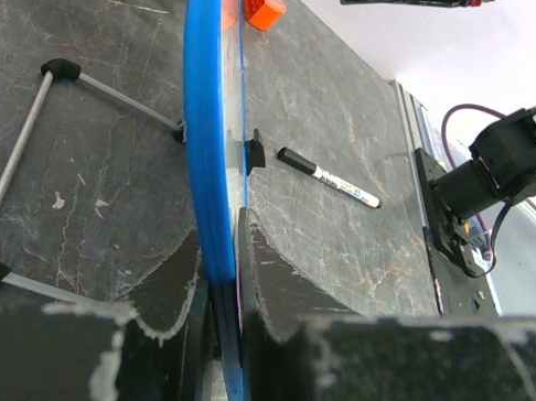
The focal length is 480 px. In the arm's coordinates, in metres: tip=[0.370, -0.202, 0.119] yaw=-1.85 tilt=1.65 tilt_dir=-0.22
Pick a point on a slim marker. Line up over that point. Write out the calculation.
Slim marker: pixel (289, 156)
Where the gripper would land: (82, 345)
Offset right in the picture ~ 0.147 m
Offset up in the picture ~ 0.212 m
Picture right, in the arm's axes = (cos(yaw), sin(yaw)) = (cos(-1.85), sin(-1.85)) = (-0.276, -0.961)
Picture up, in the arm's axes = (-sin(yaw), cos(yaw)) = (0.961, -0.276)
Move = offset right * picture right + offset up * picture up = 0.147 * (-0.276, -0.961) + 0.212 * (0.961, -0.276) = (0.163, -0.200) m
Target = tip + move = (0.370, -0.202) + (0.163, -0.200) = (0.533, -0.402) m
Length of the move = sqrt(0.163**2 + (-0.200)**2) = 0.258 m
Already lined up (within 0.02 m)? 0.258 >= 0.02, so no
